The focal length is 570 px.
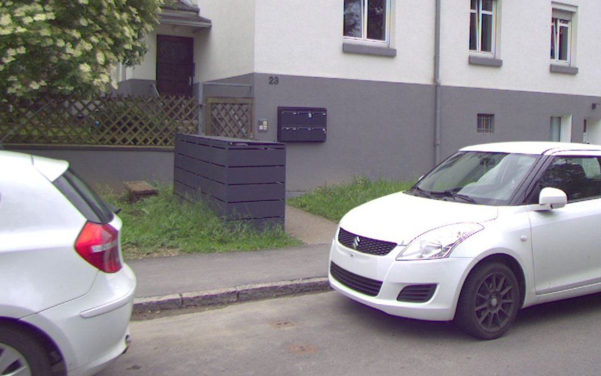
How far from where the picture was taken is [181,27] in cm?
1530

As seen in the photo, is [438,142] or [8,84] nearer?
[8,84]

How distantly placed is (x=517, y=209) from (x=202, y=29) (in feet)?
38.9

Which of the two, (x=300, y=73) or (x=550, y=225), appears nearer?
(x=550, y=225)

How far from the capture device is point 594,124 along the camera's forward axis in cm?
1764

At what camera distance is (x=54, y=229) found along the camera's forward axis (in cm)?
321

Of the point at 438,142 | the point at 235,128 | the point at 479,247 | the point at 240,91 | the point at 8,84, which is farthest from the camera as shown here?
the point at 438,142

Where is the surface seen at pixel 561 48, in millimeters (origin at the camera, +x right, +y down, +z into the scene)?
(8072, -4108, 16977)

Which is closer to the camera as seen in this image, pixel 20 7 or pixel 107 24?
pixel 20 7

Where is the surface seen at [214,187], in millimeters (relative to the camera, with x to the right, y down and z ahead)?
(-1167, -15, 7884)

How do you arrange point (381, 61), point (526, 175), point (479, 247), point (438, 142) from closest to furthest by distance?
1. point (479, 247)
2. point (526, 175)
3. point (381, 61)
4. point (438, 142)

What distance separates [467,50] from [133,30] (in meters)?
10.7

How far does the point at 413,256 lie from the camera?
14.5 feet

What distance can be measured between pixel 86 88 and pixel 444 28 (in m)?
9.08

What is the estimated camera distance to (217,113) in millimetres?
11563

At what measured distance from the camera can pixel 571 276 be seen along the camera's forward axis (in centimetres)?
481

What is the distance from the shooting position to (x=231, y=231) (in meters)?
7.43

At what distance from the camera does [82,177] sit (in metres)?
10.6

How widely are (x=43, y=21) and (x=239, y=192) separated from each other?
438 cm

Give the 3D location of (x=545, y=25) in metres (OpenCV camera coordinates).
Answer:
(7.19, -4.55, 16.10)

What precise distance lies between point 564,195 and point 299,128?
762 centimetres

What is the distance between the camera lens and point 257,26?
474 inches

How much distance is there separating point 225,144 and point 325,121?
7.90 feet
